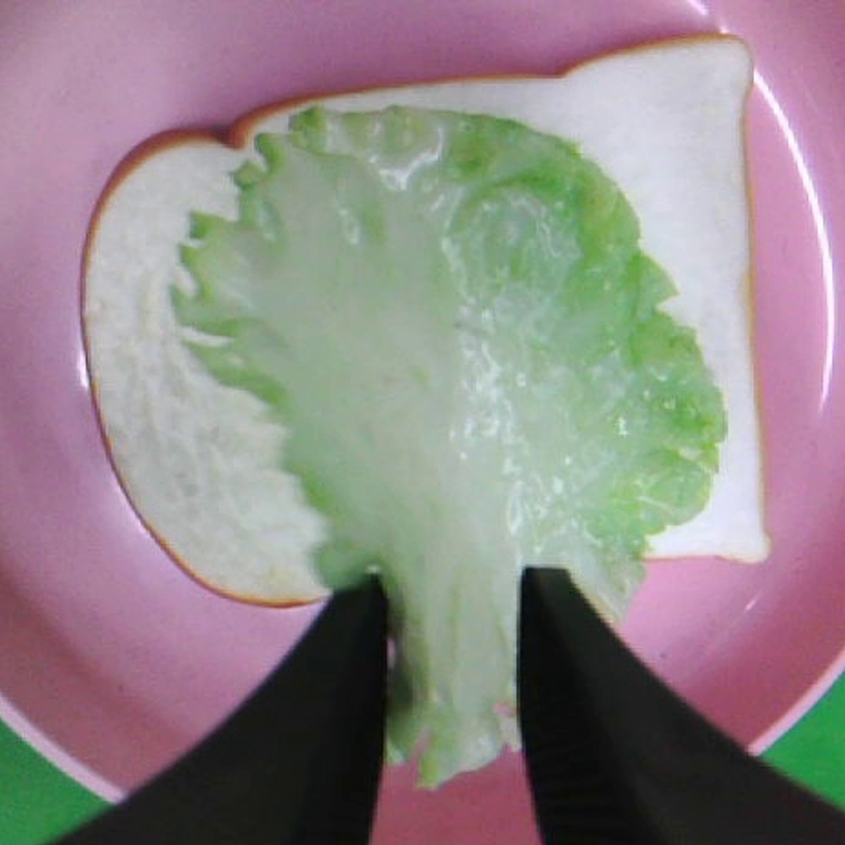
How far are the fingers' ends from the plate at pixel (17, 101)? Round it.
12 centimeters
